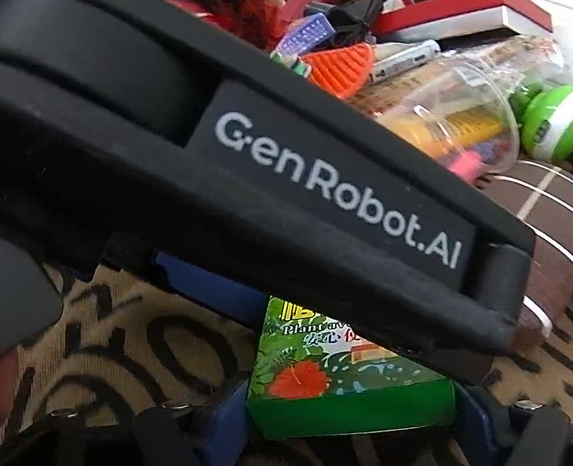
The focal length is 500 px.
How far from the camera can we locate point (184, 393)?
0.534 feet

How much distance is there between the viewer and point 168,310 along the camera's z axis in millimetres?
197

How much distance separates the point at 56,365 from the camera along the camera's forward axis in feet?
0.552

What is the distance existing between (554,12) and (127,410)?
46.8cm

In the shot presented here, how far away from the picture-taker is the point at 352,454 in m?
0.147

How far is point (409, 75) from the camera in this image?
32.7cm

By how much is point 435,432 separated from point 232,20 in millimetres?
217

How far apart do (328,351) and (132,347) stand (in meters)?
0.085

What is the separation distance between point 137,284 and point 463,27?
0.310 m

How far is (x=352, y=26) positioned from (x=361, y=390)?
354mm

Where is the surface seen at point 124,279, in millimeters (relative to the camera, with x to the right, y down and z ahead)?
(-71, 19, 212)

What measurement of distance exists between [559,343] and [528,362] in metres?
0.023

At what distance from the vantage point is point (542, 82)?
312 mm

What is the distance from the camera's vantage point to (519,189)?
0.223 m

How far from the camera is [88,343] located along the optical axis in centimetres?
17.9

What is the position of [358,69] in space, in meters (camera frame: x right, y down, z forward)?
(0.039, -0.094, 0.277)

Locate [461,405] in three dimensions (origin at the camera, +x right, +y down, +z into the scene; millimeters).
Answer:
(41, 41, 111)

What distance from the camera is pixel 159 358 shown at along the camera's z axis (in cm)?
17.5
